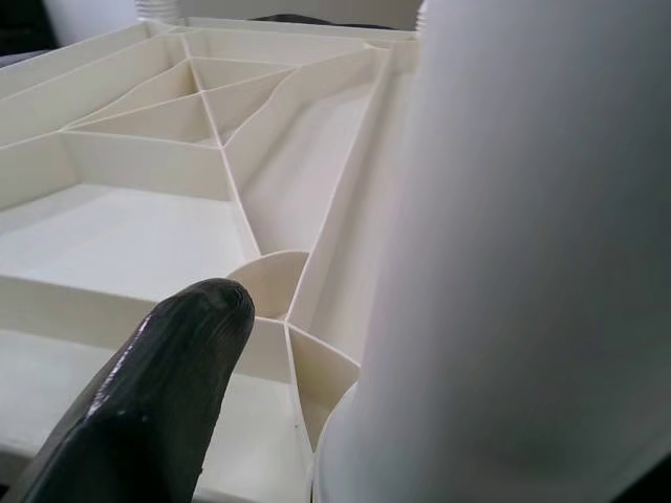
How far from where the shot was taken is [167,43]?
1.352 ft

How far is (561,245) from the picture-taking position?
0.050 metres

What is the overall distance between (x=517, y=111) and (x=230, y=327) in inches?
2.42

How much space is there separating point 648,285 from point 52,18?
3.549 feet

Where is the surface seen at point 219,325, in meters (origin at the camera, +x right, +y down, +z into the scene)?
(-0.021, 0.014, 0.077)

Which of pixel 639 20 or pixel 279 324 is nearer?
pixel 639 20

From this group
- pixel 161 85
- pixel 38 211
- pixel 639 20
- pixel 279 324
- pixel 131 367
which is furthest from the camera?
pixel 161 85

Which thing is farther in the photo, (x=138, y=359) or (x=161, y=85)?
(x=161, y=85)

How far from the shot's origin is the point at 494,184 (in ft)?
0.148

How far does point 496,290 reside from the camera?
5.3 centimetres

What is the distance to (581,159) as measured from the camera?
0.045m

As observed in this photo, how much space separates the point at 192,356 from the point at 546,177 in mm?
57

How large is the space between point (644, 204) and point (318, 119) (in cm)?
28.4

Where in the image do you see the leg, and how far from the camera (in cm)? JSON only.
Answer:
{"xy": [525, 262], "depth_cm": 5.1}

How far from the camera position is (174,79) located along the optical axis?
329mm

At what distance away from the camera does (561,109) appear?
1.71 inches

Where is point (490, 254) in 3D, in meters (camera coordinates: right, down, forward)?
(0.019, 0.001, 0.051)

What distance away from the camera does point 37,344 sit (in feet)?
0.443
